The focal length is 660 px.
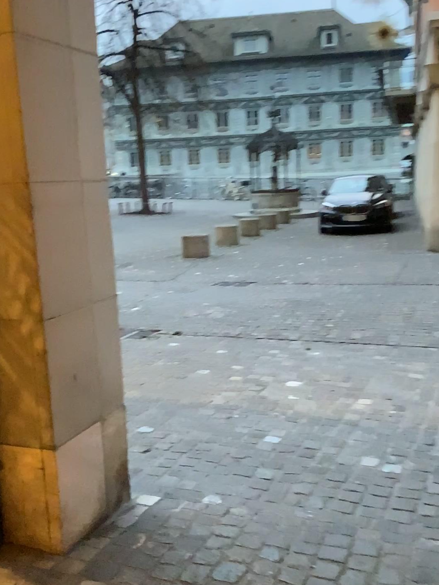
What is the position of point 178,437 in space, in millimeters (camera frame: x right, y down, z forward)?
(-216, 767, 3503)

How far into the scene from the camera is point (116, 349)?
2.67 meters

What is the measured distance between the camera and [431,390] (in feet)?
13.5

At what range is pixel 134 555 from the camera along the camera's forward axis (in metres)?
2.29

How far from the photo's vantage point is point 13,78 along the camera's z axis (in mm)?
2050

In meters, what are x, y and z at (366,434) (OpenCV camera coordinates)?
(0.76, 0.74, 3.44)

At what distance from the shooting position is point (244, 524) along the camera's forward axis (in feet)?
8.23

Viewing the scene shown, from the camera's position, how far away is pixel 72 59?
2261 millimetres

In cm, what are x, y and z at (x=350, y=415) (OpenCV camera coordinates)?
(74, 69, 372)

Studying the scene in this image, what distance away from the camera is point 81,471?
2.42 meters

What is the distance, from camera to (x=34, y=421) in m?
2.27

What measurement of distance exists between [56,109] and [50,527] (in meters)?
1.43

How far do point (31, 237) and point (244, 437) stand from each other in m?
1.75

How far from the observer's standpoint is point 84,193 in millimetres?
2354
